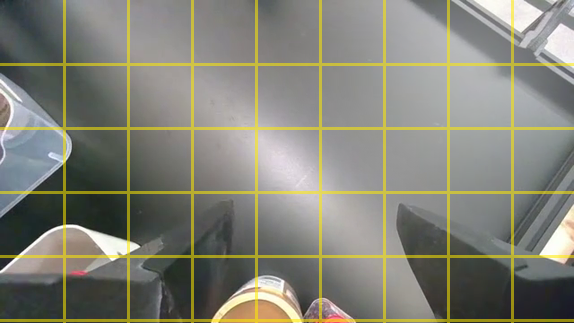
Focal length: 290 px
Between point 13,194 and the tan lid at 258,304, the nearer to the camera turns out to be the tan lid at 258,304.
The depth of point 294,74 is 13.3 inches.
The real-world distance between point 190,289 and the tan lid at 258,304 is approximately 4.3 inches.
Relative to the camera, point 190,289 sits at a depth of 2.8 inches.
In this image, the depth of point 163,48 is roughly 13.5 inches.
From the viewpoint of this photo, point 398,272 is 11.0 inches away.
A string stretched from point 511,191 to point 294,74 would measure 10.5 inches.
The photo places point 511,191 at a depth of 12.1 inches.
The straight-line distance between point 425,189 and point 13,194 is 16.2 inches.
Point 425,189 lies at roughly 12.0 inches from the camera.
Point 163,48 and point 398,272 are 14.0 inches apart.
